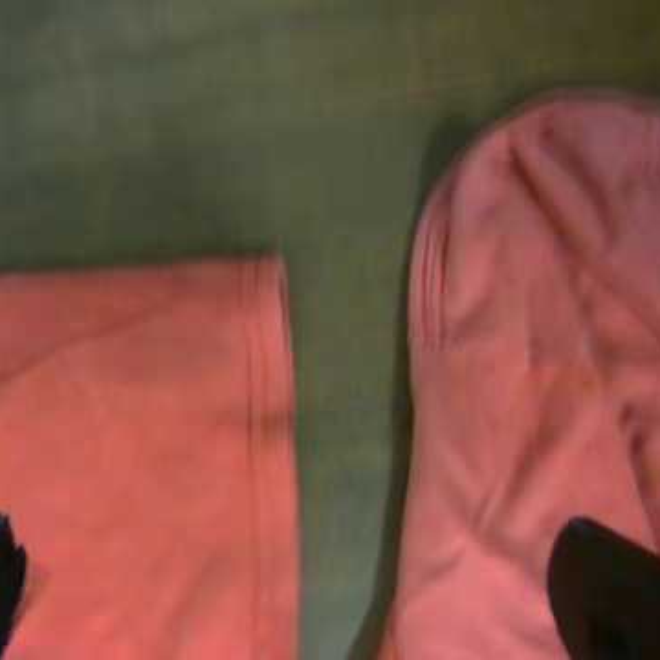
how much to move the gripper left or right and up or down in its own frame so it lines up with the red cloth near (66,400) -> The gripper should go 8.1 cm to the left and 4.4 cm down.
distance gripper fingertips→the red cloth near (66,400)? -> Distance is 14.9 cm.
